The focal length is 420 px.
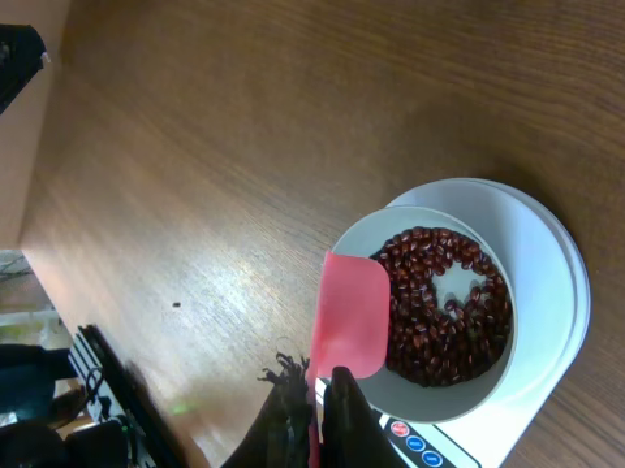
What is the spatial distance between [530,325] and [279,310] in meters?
0.234

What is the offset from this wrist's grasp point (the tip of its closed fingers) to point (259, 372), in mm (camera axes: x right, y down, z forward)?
(-55, 103, 327)

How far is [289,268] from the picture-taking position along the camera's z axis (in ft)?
1.312

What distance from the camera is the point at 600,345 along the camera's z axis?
0.799ft

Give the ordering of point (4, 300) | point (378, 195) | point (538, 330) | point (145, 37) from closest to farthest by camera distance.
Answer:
point (538, 330)
point (378, 195)
point (145, 37)
point (4, 300)

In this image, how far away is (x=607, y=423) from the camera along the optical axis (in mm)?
240

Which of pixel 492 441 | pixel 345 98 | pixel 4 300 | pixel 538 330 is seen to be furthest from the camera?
pixel 4 300

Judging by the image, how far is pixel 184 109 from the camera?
1.686 feet

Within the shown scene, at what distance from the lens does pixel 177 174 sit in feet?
1.701

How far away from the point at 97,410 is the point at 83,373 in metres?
0.061

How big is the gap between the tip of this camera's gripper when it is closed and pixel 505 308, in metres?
0.174

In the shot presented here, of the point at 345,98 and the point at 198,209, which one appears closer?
the point at 345,98

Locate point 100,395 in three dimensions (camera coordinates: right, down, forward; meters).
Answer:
(-0.286, 0.220, 0.577)

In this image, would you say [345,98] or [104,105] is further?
[104,105]

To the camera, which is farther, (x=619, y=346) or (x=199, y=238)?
(x=199, y=238)

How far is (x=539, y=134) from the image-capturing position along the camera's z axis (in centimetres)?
26.7

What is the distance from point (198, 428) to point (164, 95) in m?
0.407

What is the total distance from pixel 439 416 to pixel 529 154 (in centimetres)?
17.4

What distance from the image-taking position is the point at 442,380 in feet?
0.825

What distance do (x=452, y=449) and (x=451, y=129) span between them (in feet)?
0.728

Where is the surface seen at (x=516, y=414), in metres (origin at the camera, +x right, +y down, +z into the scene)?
(0.124, 0.109, 0.251)

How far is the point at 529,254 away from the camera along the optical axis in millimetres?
233

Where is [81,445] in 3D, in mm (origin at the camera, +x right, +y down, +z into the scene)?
(-260, 239, 480)

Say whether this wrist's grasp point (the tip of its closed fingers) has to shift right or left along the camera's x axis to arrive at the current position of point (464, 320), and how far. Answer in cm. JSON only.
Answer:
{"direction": "right", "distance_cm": 8.8}

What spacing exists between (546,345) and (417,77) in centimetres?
21.1

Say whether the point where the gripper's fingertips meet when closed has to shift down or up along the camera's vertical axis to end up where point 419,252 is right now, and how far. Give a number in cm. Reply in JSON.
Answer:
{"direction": "up", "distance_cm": 2.3}

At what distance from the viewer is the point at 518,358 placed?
0.236m
